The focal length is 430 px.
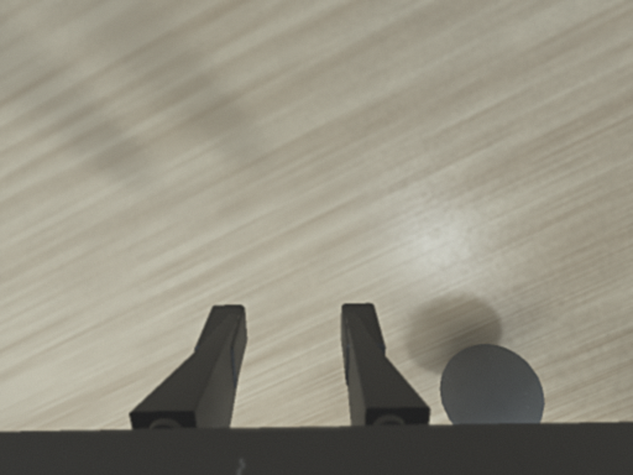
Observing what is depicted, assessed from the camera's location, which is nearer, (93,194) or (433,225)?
(93,194)

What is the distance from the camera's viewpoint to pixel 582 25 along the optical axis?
0.130 metres

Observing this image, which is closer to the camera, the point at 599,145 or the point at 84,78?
the point at 84,78

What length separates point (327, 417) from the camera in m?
0.217

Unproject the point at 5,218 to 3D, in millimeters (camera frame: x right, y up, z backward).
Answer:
(-99, 6, -136)

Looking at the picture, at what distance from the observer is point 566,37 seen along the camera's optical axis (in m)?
0.132

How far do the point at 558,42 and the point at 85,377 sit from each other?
212 millimetres

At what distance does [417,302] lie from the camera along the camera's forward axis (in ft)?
0.600

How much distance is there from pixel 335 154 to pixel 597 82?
9.0 cm

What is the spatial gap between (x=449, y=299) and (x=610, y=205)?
7.3 cm

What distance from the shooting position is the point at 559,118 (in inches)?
5.75

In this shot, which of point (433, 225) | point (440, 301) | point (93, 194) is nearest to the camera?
point (93, 194)

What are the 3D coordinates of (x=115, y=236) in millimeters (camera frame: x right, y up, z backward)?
(-68, 0, -145)

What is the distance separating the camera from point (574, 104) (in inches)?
5.68

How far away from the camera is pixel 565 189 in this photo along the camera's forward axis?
163 millimetres

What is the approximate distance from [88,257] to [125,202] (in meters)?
0.026

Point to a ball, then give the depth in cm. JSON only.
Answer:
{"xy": [491, 387], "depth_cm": 17.2}

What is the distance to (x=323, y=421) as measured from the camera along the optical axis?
21.8 cm
